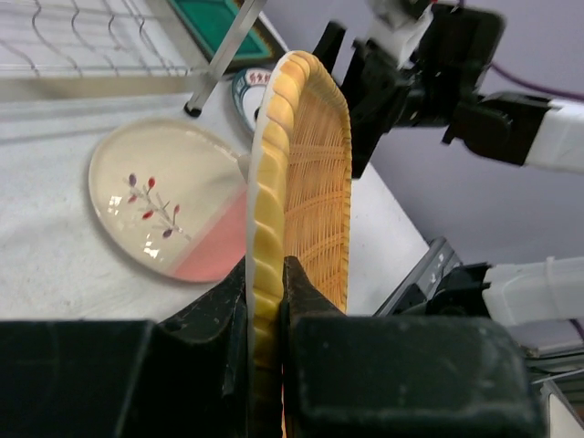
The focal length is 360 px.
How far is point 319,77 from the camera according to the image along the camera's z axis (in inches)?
5.50

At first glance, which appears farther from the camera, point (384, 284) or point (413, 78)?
point (384, 284)

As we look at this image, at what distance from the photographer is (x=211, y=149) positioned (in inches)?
18.67

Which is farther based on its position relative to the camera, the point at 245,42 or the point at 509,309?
the point at 245,42

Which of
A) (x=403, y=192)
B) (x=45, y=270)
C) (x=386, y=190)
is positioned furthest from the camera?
(x=403, y=192)

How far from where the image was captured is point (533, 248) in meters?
0.654

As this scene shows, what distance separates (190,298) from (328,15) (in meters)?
0.636

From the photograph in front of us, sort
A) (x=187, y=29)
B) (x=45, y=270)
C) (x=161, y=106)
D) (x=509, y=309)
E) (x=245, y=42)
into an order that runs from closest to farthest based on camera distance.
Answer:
(x=45, y=270) → (x=509, y=309) → (x=161, y=106) → (x=187, y=29) → (x=245, y=42)

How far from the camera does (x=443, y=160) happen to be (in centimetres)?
68.6

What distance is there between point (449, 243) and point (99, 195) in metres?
0.658

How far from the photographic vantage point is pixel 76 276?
1.012 feet

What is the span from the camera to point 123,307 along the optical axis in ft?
1.050

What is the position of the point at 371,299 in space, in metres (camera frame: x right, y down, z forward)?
(0.127, 0.113, 0.525)

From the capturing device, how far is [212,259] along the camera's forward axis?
1.271ft

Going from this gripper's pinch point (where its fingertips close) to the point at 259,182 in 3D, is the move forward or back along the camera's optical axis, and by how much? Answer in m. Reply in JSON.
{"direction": "back", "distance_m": 0.059}

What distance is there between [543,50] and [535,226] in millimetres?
293

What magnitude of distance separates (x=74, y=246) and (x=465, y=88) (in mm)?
387

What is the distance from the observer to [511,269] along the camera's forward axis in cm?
41.6

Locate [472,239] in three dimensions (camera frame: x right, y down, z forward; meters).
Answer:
(0.374, 0.034, 0.712)

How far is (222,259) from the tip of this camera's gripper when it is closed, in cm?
25.4

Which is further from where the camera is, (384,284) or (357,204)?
(357,204)

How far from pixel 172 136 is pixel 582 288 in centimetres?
48.2

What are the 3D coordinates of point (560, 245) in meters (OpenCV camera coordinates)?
(0.487, 0.040, 0.626)

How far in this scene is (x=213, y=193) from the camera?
0.441 metres

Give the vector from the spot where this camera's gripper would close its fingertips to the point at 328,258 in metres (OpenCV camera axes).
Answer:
(0.034, 0.007, 0.084)

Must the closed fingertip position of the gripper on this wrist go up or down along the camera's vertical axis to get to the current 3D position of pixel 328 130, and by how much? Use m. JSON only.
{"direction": "up", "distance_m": 0.065}

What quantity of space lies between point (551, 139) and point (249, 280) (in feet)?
1.141
